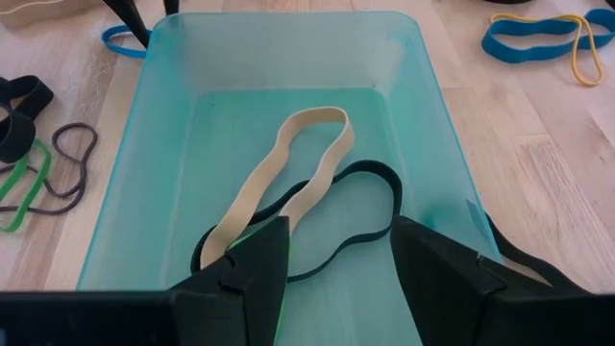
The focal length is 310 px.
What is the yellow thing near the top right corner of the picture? It looks like a thin rubber band.
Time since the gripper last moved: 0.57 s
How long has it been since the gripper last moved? It has been 0.57 s since the gripper last moved.
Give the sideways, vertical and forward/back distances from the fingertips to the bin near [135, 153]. Approximately 10.9 cm to the left, 0.6 cm up and 7.1 cm forward.
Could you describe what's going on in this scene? A translucent teal container sits on a light wooden surface, with black gripper fingers reaching in from the bottom of the view. Stretchy-looking bands in several colours lie inside the container and scattered around it.
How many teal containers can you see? There is one teal container.
